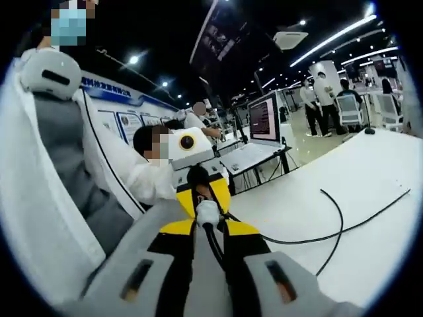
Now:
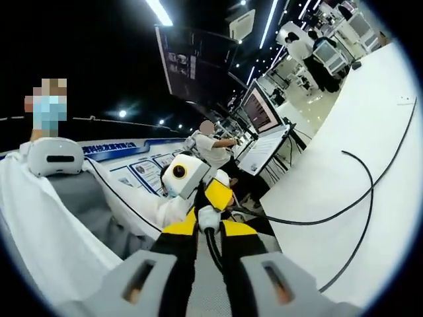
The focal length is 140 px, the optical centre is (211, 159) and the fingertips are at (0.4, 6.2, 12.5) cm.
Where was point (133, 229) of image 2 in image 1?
[98, 180]
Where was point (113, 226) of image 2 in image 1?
[81, 171]
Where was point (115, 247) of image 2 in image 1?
[77, 197]
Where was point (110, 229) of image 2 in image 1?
[76, 174]
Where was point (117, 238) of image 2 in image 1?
[82, 186]
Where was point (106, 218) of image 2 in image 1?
[76, 160]
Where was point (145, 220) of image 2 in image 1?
[116, 174]
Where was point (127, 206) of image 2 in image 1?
[102, 153]
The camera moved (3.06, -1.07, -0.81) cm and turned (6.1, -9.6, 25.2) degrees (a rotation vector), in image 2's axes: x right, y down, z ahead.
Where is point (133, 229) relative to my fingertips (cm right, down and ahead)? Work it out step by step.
Match in image 1: (98, 180)
Lens distortion: too large to triangulate
Estimated depth ≈ 24.9 cm
Right of the camera ≈ -17.7 cm
Down from the camera ≈ 15.9 cm
From the fingertips = (right, down, depth) - fingertips = (-17.7, 15.9, 24.9) - (0.4, 6.2, 12.5) = (-18.1, 9.7, 12.4) cm
Between the fingers? no
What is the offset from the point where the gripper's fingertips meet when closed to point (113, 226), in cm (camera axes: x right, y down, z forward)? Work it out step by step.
Match in image 1: (81, 171)
Lens distortion: too large to triangulate
Estimated depth ≈ 20.7 cm
Right of the camera ≈ -20.0 cm
Down from the camera ≈ 13.7 cm
From the fingertips = (right, down, depth) - fingertips = (-20.0, 13.7, 20.7) - (0.4, 6.2, 12.5) = (-20.4, 7.5, 8.2) cm
Between the fingers? no
